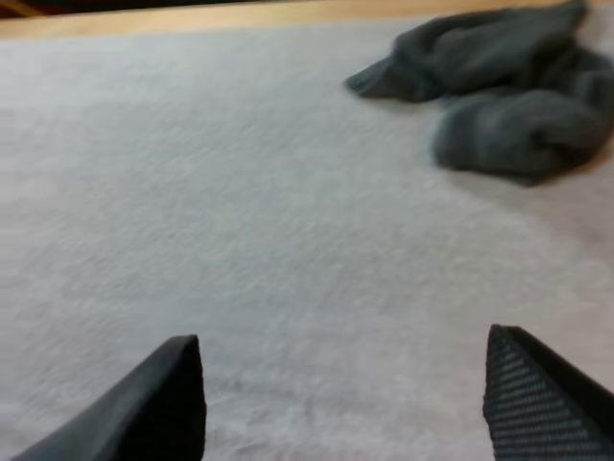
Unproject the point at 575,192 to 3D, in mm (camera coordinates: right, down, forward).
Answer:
(204, -37, 461)

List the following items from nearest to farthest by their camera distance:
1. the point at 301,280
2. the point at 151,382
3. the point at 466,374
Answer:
the point at 151,382 → the point at 466,374 → the point at 301,280

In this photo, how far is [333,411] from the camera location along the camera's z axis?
39.0cm

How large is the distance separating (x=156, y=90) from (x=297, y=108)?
0.179m

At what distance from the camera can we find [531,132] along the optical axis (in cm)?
42.7

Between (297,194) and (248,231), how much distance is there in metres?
0.056

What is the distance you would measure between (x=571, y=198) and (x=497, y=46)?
0.150 meters

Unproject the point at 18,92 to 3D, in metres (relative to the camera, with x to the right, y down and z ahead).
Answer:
(-0.363, -0.181, 0.724)

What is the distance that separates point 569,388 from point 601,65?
538 mm

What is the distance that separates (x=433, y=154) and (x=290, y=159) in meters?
0.133

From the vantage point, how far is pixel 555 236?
0.440m

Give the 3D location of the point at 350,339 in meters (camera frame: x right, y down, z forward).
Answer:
(0.026, 0.072, 0.421)

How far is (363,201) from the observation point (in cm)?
50.1

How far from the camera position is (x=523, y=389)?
0.100 m

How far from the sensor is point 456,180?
49.5 cm

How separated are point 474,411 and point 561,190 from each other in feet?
0.651

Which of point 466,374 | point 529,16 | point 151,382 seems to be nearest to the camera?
point 151,382

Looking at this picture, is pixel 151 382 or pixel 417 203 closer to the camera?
pixel 151 382

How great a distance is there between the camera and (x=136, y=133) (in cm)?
62.5

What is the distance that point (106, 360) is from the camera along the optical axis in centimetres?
45.4

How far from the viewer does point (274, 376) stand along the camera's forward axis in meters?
0.415

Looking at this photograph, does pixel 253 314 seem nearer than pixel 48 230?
Yes

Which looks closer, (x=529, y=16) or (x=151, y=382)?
(x=151, y=382)
